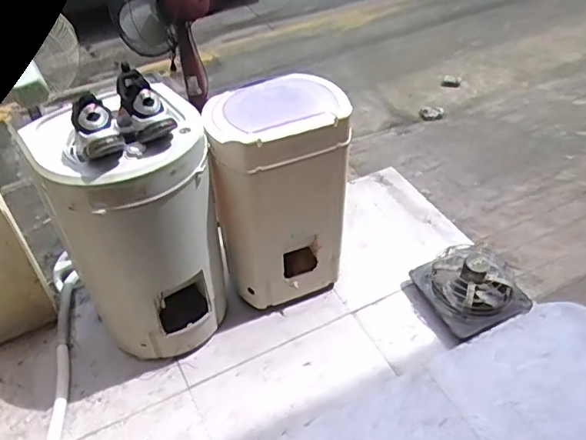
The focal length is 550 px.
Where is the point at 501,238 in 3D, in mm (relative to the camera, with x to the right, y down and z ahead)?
(984, 89, 2589)

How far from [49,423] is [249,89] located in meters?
1.197

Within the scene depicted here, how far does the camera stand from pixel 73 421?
1688mm

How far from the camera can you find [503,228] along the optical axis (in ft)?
8.425

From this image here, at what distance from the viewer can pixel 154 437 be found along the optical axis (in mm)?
1612

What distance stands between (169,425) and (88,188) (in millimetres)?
782

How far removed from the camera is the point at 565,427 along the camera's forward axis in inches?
58.32

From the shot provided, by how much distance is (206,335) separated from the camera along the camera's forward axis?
184.4 cm

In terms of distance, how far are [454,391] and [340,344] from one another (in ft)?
1.599

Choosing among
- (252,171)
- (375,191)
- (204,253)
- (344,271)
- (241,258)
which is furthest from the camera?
(375,191)

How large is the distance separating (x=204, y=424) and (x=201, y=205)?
0.682 metres

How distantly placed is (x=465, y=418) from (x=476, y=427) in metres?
0.035

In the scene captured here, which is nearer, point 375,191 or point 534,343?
point 534,343

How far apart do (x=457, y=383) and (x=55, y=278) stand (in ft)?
5.698

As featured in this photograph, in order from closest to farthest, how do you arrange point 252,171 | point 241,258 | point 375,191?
point 252,171, point 241,258, point 375,191

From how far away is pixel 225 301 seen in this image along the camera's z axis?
189.2 cm

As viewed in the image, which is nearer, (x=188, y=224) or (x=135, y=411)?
(x=188, y=224)

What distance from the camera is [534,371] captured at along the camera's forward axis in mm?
1590

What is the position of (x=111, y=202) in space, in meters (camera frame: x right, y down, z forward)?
(-0.434, -0.041, 1.306)

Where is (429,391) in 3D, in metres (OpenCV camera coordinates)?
(0.378, 0.476, 1.513)

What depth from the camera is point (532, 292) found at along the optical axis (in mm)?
2235

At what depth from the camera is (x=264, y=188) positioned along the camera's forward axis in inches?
60.44

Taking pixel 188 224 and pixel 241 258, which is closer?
pixel 188 224
